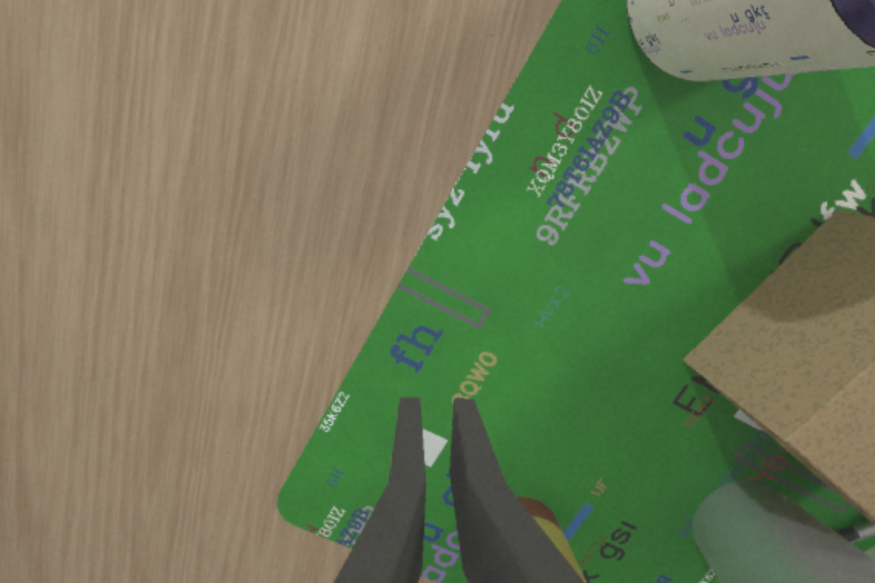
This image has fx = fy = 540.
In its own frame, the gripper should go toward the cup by 17.0 centimetres to the right and 13.0 centimetres down.
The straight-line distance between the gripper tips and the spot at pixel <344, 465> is 18.1 centimetres.
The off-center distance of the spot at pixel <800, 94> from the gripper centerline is 17.4 centimetres to the right.
